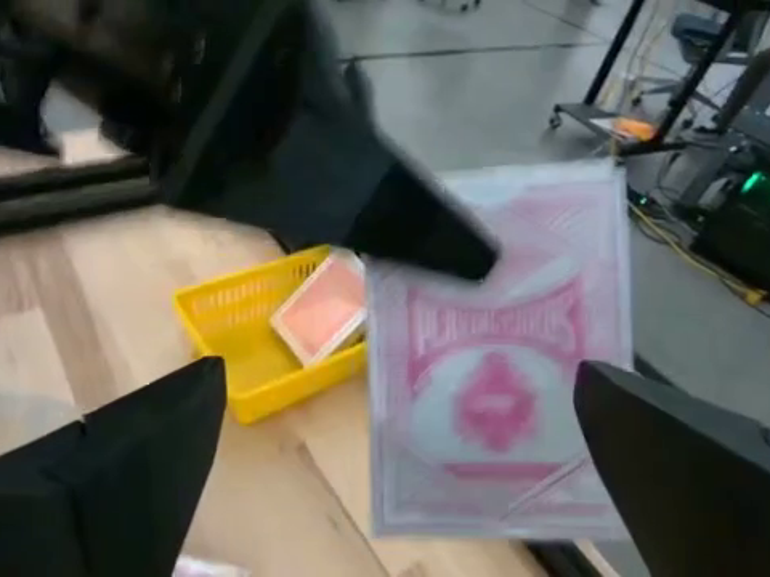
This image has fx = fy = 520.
Prompt: The pink-white card at (485, 473): nearer than 8.7 cm to the end effector's fingertips?
Response: yes

